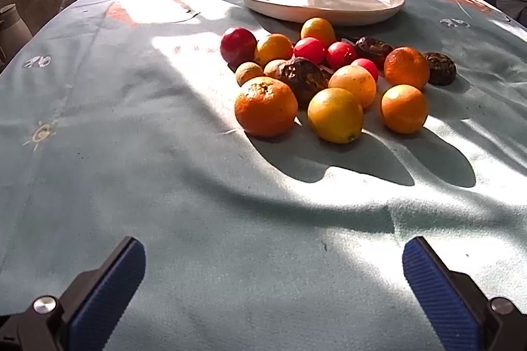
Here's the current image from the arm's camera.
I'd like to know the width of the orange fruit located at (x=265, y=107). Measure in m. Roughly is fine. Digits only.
0.04
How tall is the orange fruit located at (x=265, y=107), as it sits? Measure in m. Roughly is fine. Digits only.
0.03
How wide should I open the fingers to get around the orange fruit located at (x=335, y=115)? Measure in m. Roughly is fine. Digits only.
0.04
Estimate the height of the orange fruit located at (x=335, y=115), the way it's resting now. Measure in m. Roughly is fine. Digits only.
0.03
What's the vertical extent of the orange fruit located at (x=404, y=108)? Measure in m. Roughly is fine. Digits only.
0.03
